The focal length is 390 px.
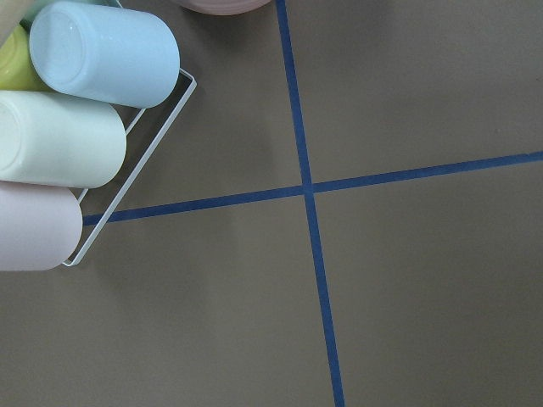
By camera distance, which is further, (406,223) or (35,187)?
(406,223)

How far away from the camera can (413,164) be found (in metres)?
0.414

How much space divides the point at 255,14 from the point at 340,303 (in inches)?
12.48

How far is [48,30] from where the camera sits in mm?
255

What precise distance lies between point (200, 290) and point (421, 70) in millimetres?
327

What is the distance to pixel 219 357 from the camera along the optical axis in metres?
0.405

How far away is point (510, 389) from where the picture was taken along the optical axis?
0.406 m

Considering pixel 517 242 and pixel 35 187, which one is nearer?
pixel 35 187

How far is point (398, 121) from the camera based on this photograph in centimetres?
41.5

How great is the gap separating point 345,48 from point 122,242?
12.18 inches

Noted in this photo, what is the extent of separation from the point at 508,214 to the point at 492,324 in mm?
115

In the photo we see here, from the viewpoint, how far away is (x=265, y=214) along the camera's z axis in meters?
0.411

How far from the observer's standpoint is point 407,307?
40.9cm

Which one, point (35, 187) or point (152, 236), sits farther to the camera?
point (152, 236)

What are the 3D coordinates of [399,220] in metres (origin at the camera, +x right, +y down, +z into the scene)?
(0.133, 0.016, 0.412)

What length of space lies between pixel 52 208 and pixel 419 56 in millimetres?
380

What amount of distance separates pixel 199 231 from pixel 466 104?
12.21 inches

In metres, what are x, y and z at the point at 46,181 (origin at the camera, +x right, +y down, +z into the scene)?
(-0.160, -0.018, 0.280)

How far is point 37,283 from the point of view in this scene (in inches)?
16.01

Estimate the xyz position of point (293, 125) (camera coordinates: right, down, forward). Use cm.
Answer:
(2.2, -8.4, 41.5)

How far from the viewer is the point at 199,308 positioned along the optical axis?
1.335 ft
